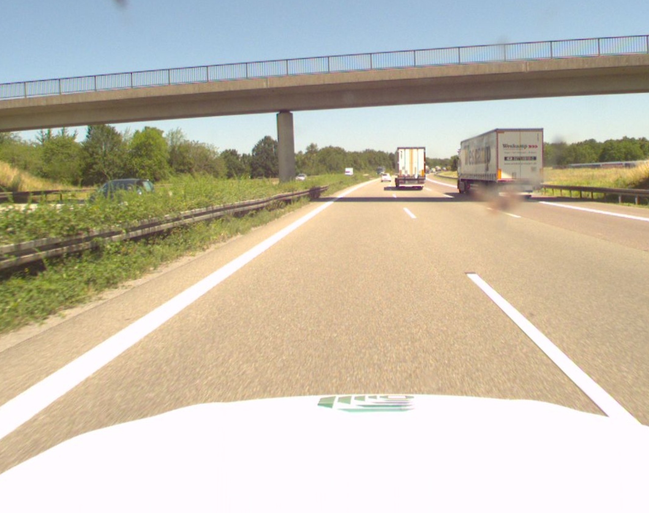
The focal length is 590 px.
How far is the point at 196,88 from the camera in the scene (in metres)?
33.6

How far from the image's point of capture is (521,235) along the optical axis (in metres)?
14.4

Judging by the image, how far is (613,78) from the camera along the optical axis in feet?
99.7

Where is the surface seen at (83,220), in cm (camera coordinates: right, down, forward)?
(-369, -59, 941)

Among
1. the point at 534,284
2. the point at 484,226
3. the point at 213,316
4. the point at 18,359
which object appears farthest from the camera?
the point at 484,226

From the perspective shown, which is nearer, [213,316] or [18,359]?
[18,359]

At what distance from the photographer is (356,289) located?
7.90 m

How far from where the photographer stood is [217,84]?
1310 inches

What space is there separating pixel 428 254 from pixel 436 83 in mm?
23789

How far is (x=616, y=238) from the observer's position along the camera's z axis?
44.1 feet

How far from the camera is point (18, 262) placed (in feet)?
27.1

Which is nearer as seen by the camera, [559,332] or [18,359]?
[18,359]

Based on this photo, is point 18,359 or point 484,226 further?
point 484,226

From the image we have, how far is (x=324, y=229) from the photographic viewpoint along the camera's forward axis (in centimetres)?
1654

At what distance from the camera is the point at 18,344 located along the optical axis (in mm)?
5747

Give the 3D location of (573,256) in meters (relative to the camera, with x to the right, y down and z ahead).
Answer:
(4.53, -0.01, 10.61)

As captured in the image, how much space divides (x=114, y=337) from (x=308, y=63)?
28644 mm

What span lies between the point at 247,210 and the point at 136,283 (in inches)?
464

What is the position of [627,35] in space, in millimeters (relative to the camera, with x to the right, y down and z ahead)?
(15494, -11062, 28232)

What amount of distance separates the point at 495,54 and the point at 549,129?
4839mm

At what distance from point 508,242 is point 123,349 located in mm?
9444

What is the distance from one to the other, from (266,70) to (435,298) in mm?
27987

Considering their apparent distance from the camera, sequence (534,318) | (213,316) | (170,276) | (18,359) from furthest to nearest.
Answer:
(170,276) → (213,316) → (534,318) → (18,359)
